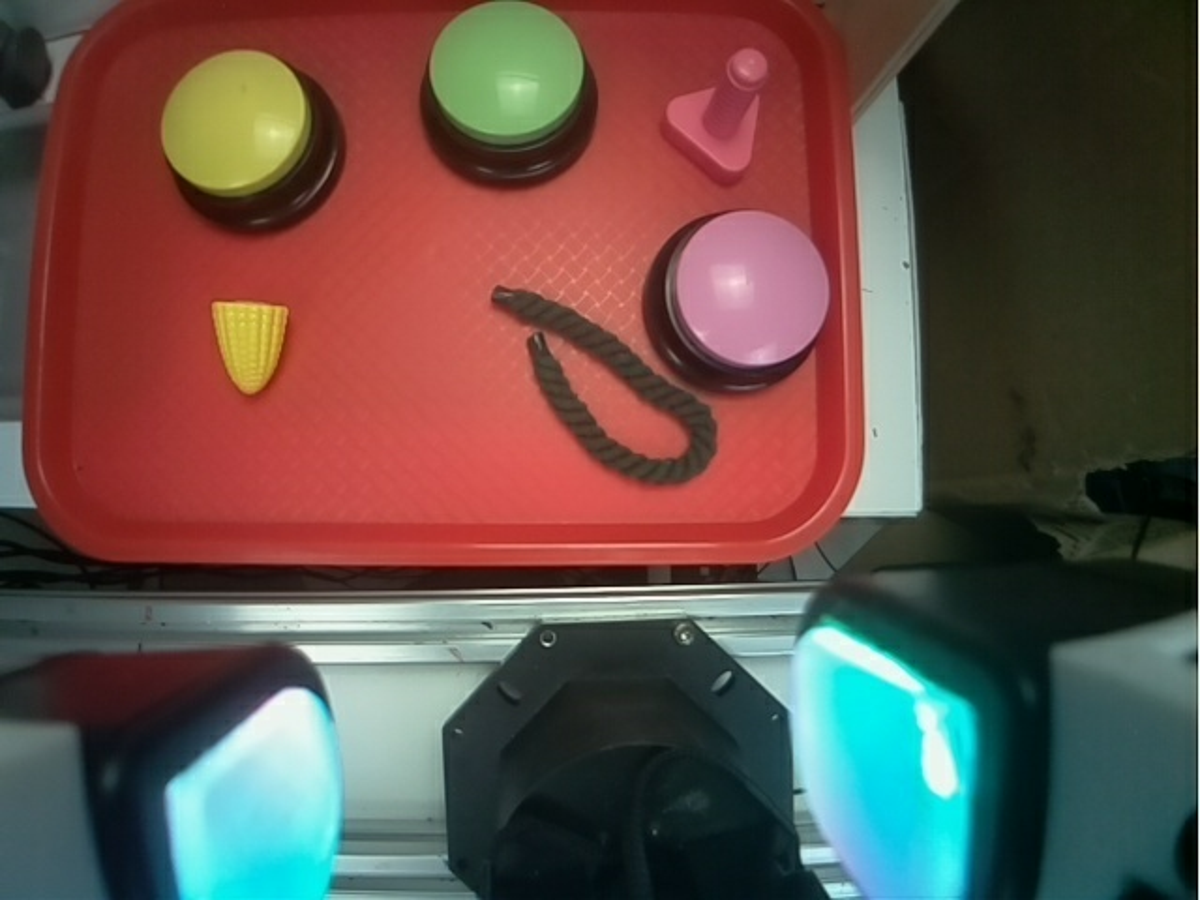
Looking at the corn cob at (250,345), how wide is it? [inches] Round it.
1 inch.
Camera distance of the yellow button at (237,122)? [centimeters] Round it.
27 centimeters.
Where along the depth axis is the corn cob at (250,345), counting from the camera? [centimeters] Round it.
28 centimeters.
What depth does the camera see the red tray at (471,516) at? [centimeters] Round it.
30 centimeters.
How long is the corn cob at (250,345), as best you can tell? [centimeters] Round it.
4 centimeters.
